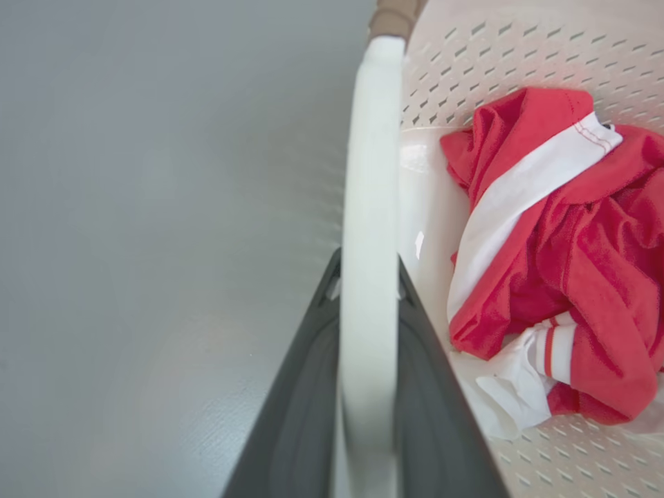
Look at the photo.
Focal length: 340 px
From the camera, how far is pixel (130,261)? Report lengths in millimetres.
Approx. 209 millimetres
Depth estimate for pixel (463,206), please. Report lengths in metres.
Approx. 0.194 metres
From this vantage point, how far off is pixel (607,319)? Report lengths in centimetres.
Approx. 14.3 centimetres
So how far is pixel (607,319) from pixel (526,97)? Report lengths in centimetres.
Approx. 11.8 centimetres
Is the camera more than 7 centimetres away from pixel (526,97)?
Yes
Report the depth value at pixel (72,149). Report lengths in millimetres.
Approx. 200 millimetres
